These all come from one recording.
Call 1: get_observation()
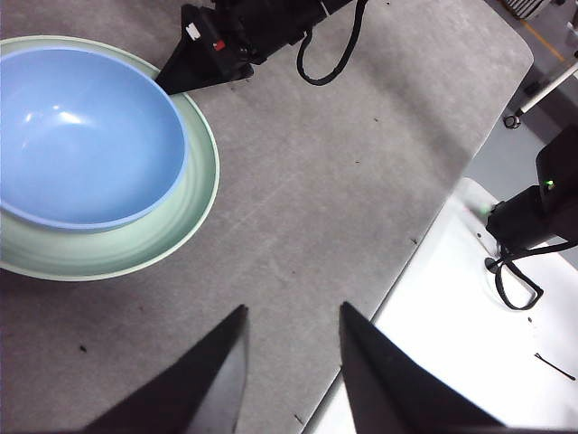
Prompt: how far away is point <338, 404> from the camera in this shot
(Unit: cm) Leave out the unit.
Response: 32.4

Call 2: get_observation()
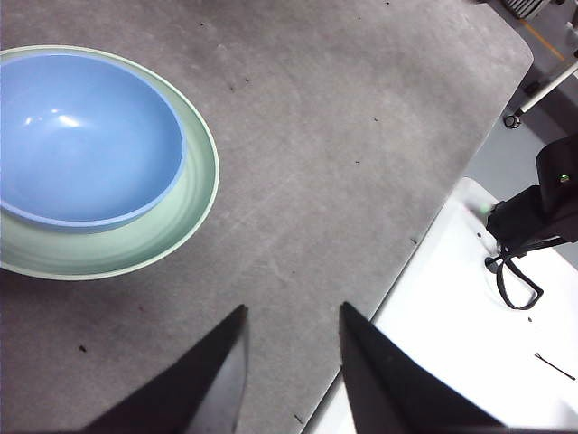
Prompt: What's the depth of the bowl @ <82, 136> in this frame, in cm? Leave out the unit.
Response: 30.3

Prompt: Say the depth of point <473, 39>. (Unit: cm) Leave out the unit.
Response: 71.8

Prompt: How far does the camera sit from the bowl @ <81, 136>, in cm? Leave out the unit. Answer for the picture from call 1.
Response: 30.8

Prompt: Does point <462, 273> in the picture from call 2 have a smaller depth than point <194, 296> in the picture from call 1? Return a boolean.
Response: False

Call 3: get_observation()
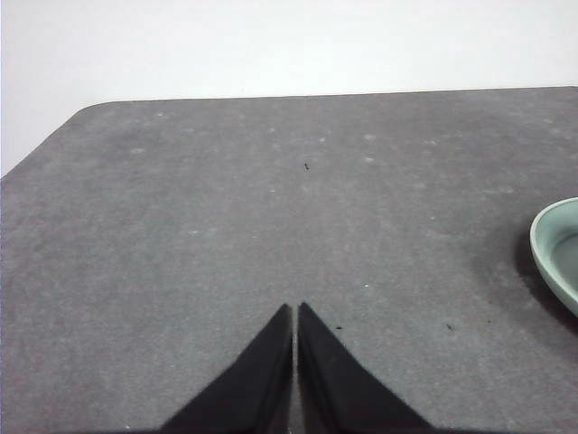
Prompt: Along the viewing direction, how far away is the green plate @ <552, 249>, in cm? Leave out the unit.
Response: 32.6

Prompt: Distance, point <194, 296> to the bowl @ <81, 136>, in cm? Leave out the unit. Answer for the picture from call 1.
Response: 14.7

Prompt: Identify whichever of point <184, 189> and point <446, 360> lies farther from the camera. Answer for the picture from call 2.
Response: point <446, 360>

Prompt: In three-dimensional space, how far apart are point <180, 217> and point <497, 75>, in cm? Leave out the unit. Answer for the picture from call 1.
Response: 62.6

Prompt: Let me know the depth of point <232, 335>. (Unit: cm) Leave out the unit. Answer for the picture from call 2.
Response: 9.9

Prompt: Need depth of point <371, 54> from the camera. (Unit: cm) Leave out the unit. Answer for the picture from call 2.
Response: 56.3

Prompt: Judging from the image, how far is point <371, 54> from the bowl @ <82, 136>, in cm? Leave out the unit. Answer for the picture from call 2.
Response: 40.3

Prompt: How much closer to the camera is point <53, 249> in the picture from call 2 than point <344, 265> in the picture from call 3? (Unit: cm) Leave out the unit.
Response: 7.5

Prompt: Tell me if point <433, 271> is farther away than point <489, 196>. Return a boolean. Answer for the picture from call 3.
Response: False

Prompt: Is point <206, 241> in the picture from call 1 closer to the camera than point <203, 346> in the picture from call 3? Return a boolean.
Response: False

